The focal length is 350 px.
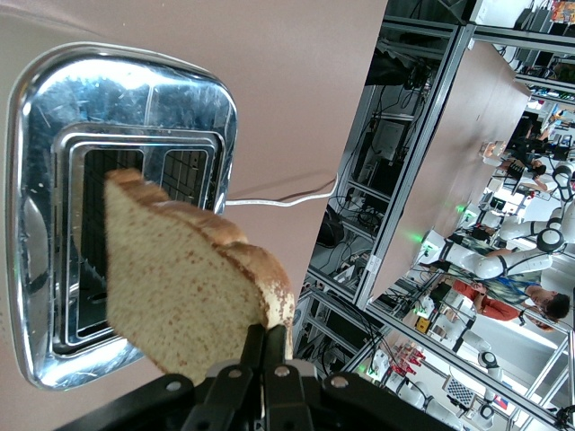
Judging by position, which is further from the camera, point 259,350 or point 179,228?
point 179,228

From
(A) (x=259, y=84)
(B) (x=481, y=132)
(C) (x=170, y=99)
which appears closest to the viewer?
(C) (x=170, y=99)

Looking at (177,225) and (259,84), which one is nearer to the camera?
(177,225)

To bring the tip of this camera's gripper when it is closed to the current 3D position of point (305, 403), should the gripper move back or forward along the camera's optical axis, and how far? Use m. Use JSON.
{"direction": "back", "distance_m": 0.070}

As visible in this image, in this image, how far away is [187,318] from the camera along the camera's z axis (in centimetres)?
18.1

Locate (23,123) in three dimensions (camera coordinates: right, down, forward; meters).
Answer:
(-0.129, -0.045, 0.167)

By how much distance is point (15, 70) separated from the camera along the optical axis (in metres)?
0.168

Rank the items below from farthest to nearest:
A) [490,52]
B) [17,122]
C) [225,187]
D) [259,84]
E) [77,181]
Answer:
1. [490,52]
2. [259,84]
3. [225,187]
4. [77,181]
5. [17,122]

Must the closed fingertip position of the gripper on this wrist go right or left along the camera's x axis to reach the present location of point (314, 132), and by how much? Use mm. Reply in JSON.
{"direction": "right", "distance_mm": 59}

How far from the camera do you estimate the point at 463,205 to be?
240.0 cm

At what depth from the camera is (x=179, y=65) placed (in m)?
0.217

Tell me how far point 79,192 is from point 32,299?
72mm

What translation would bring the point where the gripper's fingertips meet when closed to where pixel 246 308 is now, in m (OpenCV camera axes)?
(-0.008, -0.019, -0.008)

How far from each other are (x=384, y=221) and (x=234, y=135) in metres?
1.229

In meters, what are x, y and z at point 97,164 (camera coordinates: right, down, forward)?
(-0.118, -0.032, 0.211)

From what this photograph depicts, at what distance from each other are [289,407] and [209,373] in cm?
4.4

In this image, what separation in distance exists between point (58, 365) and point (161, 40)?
32.4 cm

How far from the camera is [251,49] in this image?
47.1cm

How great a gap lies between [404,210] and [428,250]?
2.235 ft

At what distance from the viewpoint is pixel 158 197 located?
0.203 m

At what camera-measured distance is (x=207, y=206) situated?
0.284m

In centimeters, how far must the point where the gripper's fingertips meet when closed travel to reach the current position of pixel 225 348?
2.0

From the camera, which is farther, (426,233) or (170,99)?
(426,233)

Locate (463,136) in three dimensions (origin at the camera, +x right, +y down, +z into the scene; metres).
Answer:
(0.801, -0.370, 1.596)

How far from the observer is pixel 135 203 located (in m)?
0.192

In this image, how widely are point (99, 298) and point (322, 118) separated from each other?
530mm

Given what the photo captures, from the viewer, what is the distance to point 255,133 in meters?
0.548
